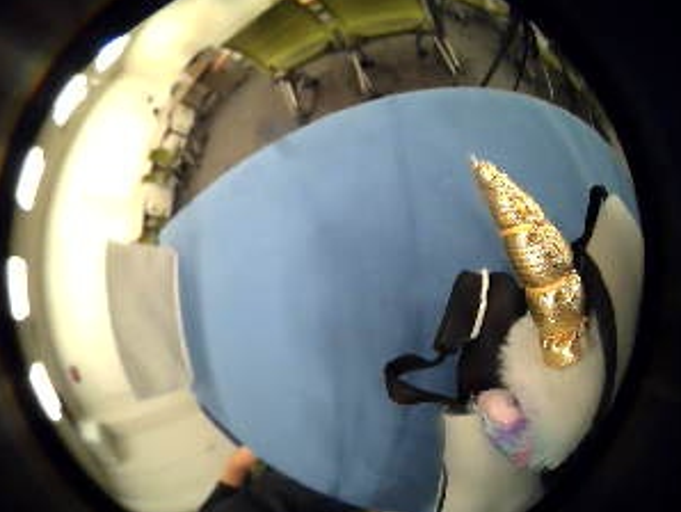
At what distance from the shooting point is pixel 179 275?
0.262 m

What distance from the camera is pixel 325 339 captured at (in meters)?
0.138

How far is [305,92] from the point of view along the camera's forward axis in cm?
98.3

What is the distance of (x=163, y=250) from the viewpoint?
0.794 feet

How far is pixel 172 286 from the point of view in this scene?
254 mm

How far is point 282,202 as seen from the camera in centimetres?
15.9

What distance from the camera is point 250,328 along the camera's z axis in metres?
0.170

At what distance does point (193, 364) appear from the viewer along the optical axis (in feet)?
0.808

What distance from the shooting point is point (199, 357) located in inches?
8.96
